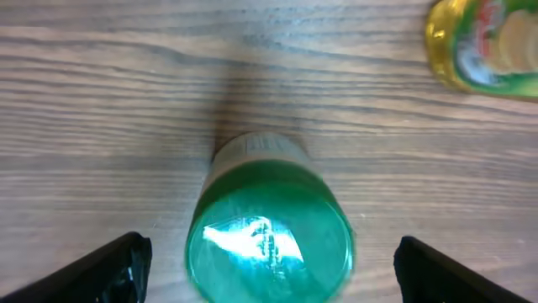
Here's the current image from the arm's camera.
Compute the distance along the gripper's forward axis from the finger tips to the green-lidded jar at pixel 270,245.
0.2 inches
